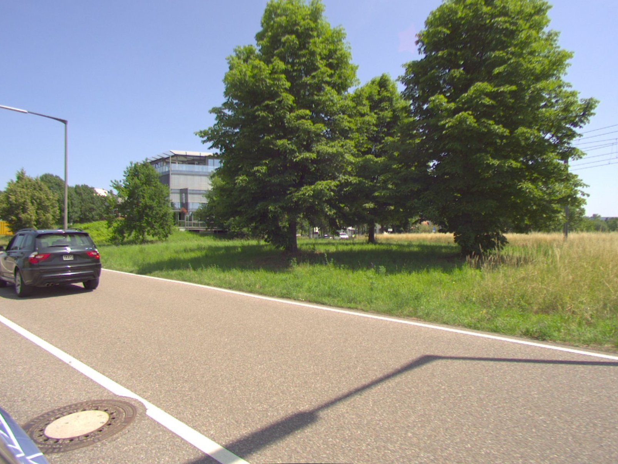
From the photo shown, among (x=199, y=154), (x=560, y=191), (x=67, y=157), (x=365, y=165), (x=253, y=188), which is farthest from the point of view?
(x=199, y=154)

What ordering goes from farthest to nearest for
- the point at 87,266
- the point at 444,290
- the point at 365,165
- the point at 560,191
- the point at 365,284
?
the point at 365,165 → the point at 560,191 → the point at 365,284 → the point at 444,290 → the point at 87,266

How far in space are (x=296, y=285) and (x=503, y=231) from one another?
8.47 m

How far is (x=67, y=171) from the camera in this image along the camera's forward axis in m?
25.1

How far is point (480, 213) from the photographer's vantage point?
13.9 m

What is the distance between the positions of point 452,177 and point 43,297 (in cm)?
1275

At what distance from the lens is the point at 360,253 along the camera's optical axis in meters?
17.3

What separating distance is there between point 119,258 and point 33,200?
52947 mm

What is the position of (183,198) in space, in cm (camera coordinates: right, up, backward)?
(-2153, 554, -6611)

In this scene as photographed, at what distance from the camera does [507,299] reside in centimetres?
671

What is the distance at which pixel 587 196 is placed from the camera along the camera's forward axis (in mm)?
12809

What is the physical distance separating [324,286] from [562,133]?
958 cm

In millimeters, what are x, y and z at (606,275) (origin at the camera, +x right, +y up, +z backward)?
(5352, -761, -6950)

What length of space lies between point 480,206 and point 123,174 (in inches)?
1731

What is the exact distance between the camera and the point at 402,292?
821cm

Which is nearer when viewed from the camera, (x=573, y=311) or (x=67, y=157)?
(x=573, y=311)

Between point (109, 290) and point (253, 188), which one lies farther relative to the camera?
point (253, 188)

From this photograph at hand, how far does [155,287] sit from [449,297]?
7868 millimetres

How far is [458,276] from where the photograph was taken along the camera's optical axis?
36.3ft

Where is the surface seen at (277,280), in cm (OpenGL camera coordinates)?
(-90, -134, -1101)

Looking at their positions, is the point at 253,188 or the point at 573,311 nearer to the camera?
the point at 573,311

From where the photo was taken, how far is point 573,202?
13.2m

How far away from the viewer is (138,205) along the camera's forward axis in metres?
45.4
